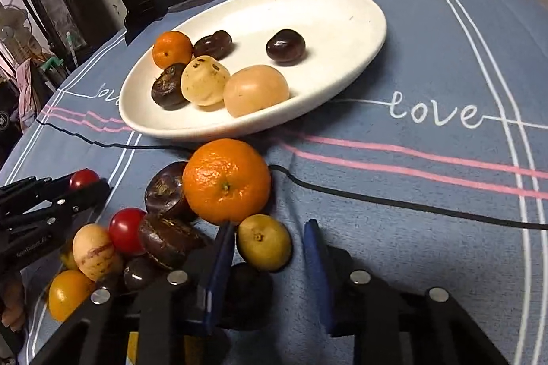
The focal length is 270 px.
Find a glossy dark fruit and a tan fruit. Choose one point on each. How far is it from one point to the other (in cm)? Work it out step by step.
Glossy dark fruit: pixel (286, 47), depth ≈ 20.1 cm
Tan fruit: pixel (264, 243), depth ≈ 11.1 cm
Gap across the image ≈ 12.9 cm
Depth gap = 20.1 - 11.1 = 9.0 cm
Straight-line distance = √(gap across the image² + depth gap²) = √(12.9² + 9.0²) = 15.7 cm
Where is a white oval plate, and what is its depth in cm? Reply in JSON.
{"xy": [341, 25], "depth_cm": 23.1}
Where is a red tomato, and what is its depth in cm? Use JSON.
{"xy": [123, 228], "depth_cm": 13.8}
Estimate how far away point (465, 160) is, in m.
0.12
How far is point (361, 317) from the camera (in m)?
0.06
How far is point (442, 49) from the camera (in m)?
0.17
